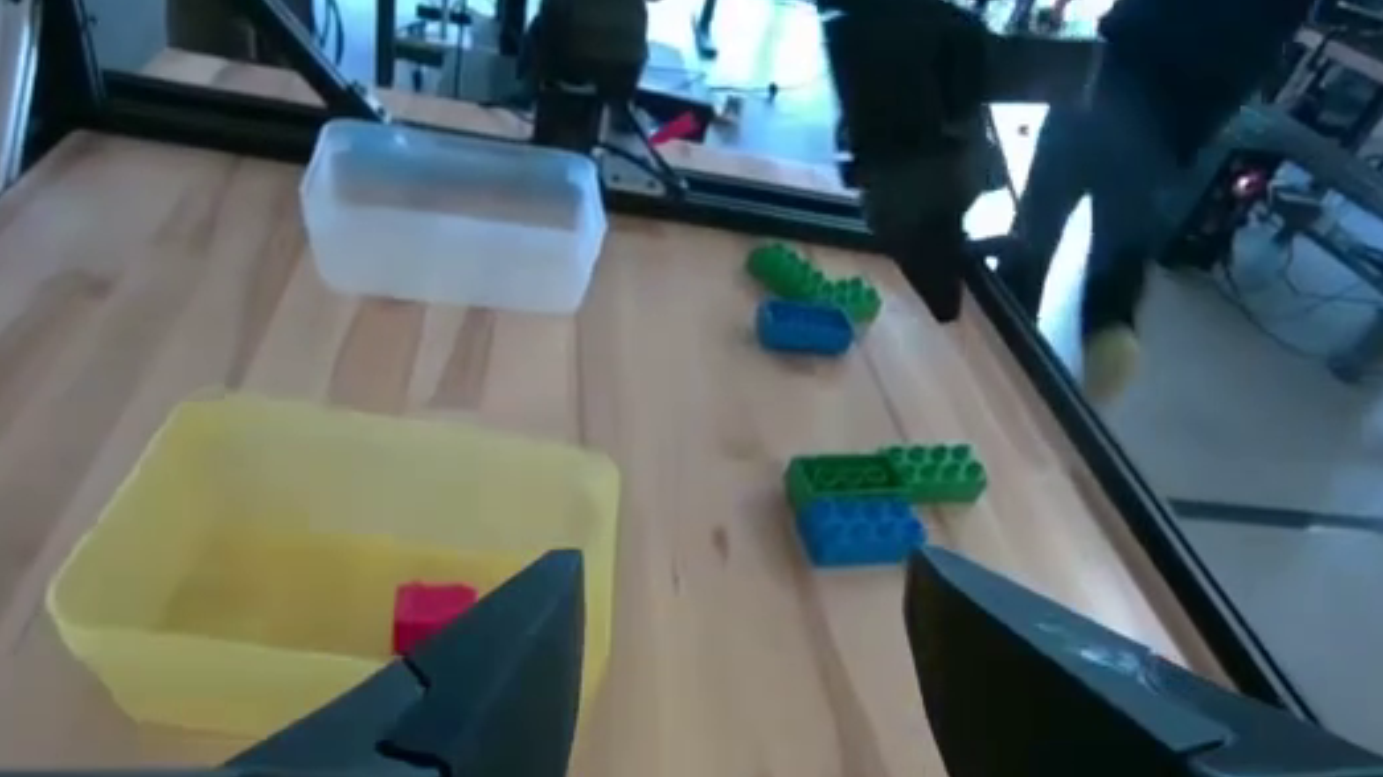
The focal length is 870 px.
Find the green two-by-four brick at (940, 469) in the image. Is the yellow tray at (294, 506) to the right or left of it? Return JSON. Answer: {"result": "left"}
Does the blue block at (858, 532) have a width below 6 cm? Return JSON. Answer: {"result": true}
In the frame, is the blue block at (858, 532) to the right or to the left of the yellow tray at (294, 506)? Return JSON. Answer: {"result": "right"}
